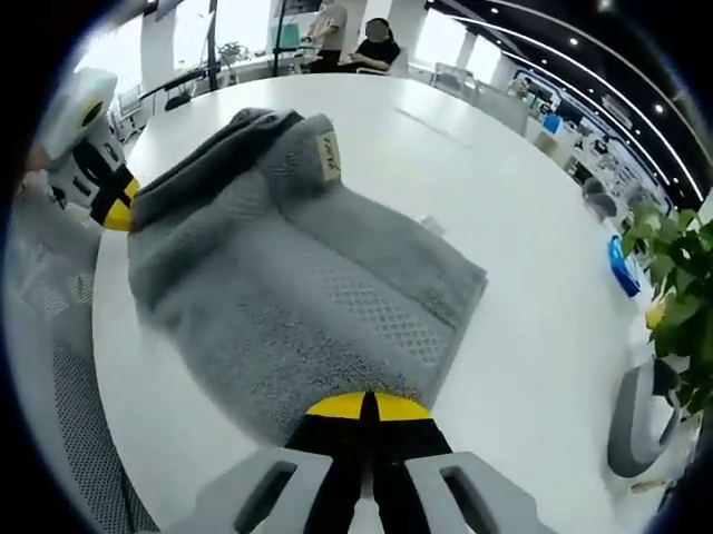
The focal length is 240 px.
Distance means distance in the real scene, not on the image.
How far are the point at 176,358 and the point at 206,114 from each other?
0.533 metres

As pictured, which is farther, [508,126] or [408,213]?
[508,126]

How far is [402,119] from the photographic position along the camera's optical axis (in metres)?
0.386

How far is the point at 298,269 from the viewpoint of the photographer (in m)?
0.143

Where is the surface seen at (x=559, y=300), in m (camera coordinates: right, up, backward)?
(0.215, -0.021, -0.194)

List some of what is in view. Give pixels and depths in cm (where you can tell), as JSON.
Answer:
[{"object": "towel", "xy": [279, 289], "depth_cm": 13.5}, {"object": "small label", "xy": [329, 154]}, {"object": "potted plant", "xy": [680, 278]}]

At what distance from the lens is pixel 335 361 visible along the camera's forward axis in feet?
0.381

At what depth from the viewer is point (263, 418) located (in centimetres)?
9.7

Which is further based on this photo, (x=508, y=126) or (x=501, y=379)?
(x=508, y=126)

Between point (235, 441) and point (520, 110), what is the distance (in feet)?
6.599

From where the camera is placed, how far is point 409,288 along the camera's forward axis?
15.1 centimetres

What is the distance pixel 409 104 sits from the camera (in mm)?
491

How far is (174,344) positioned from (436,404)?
0.556ft

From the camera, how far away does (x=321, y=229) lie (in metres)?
0.162

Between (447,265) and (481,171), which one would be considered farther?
(481,171)

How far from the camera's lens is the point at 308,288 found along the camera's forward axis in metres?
0.137

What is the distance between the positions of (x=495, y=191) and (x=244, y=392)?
361 mm

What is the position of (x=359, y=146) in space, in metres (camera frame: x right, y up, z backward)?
(-0.008, 0.181, -0.277)
